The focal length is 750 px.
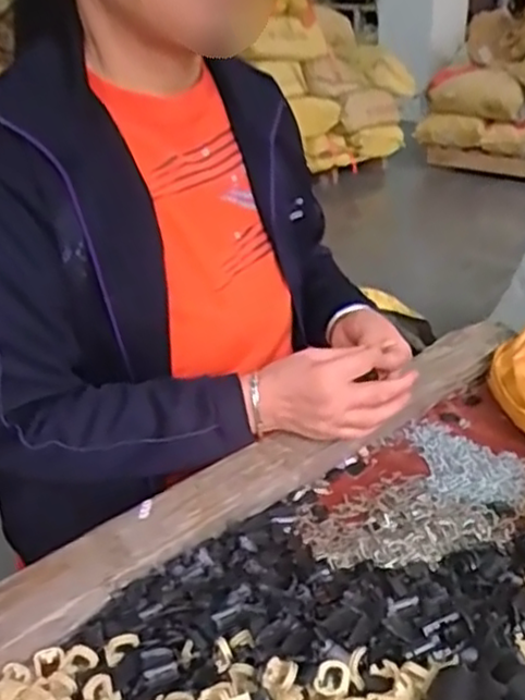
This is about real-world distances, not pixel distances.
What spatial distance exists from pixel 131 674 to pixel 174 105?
504mm

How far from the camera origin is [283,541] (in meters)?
0.641

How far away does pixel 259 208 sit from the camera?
805 millimetres

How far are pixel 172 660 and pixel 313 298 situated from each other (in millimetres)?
485

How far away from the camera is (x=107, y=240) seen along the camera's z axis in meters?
0.686

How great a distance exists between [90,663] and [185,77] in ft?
1.678

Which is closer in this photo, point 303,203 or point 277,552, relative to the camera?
point 277,552

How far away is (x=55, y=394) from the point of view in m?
0.706

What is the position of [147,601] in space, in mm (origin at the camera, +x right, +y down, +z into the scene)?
(-88, 193, 570)

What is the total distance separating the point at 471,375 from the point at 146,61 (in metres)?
0.483

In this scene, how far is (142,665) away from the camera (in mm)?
532

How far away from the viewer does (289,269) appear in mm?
850

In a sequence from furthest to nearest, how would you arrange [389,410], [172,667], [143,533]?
1. [389,410]
2. [143,533]
3. [172,667]

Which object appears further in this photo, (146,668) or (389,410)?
(389,410)

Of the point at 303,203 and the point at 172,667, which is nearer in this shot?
the point at 172,667

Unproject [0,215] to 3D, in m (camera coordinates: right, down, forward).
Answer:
(-0.211, -0.107, 0.651)

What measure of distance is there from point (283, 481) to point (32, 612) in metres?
0.245

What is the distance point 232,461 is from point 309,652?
249mm

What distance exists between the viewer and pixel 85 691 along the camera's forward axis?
50.1 centimetres

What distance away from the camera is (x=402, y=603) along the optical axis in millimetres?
526

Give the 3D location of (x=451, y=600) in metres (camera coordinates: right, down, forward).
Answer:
(0.138, 0.183, 0.522)

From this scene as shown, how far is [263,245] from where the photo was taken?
0.810 metres

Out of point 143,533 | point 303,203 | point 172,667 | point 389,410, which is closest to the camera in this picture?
point 172,667
